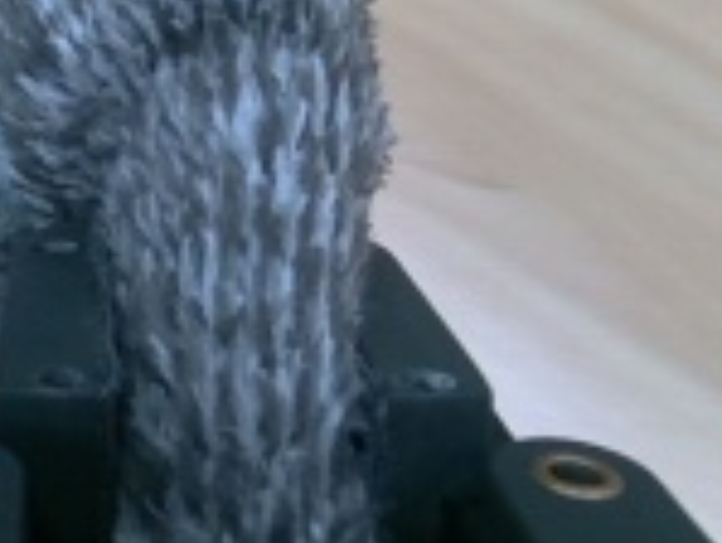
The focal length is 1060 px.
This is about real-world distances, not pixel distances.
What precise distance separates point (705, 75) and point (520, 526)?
0.187m

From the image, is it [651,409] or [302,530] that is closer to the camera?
[302,530]

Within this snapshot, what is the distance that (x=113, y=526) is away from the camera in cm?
7.6

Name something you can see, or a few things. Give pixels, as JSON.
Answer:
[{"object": "grey cloth", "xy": [176, 152]}]

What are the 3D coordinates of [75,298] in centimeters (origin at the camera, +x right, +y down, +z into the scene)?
(-2.3, 0.2, 8.4)

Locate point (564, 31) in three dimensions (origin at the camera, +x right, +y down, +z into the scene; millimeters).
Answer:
(42, -53, 245)

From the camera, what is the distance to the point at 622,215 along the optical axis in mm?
229

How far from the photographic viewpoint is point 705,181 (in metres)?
0.231

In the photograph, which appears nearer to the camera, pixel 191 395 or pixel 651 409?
pixel 191 395

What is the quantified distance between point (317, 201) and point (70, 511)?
0.031 metres

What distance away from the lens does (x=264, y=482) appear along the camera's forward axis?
0.076 meters

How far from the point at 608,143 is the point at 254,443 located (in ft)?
0.565

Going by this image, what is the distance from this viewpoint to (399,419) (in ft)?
0.258

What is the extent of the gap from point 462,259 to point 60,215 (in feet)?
0.458

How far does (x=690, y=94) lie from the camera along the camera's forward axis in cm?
23.9

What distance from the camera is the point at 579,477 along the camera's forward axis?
79 mm

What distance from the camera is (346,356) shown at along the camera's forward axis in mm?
82
